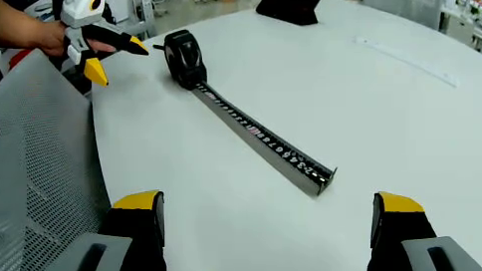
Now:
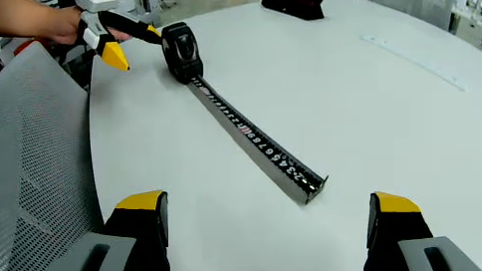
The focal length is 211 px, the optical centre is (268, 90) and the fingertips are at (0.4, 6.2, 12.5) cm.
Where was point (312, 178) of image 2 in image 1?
[322, 171]
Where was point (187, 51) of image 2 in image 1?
[192, 57]
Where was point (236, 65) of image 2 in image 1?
[238, 70]
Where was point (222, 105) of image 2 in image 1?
[229, 108]
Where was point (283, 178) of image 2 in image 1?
[294, 173]
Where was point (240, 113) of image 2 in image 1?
[247, 115]
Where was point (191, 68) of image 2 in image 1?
[195, 74]
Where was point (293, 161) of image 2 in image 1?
[302, 157]
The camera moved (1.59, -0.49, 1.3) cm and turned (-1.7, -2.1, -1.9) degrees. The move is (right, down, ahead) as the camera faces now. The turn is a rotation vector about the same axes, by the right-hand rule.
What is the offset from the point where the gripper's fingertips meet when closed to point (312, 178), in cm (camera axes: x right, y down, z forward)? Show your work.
In image 1: (322, 171)
Lens distortion: small
Without the rotation = (322, 171) rotated by (1.7, 2.1, 1.9) degrees = (327, 167)
Shift in x = 327 - 312 = 15 px
Pixels from centre = 327 - 268 = 59 px
Depth = (focal length · move right - pixels from centre · move ahead) / shift = (211 · 1.59 - 59 · 1.3) / 15 = (335.49 - 76.7) / 15 = 258.79 / 15 = 17.3 cm
Right of the camera ≈ 3.9 cm
Down from the camera ≈ 7.7 cm
From the fingertips = (right, down, depth) - fingertips = (3.9, 7.7, 17.3) - (0.4, 6.2, 12.5) = (3.5, 1.5, 4.8) cm
If I closed now, would that point be between the fingertips? no
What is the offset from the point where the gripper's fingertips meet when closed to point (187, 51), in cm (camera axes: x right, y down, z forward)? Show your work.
In image 1: (192, 57)
Lens distortion: too large to triangulate
Depth by eye ≈ 29.2 cm
Right of the camera ≈ -12.0 cm
Down from the camera ≈ -5.8 cm
From the fingertips = (right, down, depth) - fingertips = (-12.0, -5.8, 29.2) - (0.4, 6.2, 12.5) = (-12.4, -12.0, 16.7) cm
If I closed now, would that point be between the fingertips? no
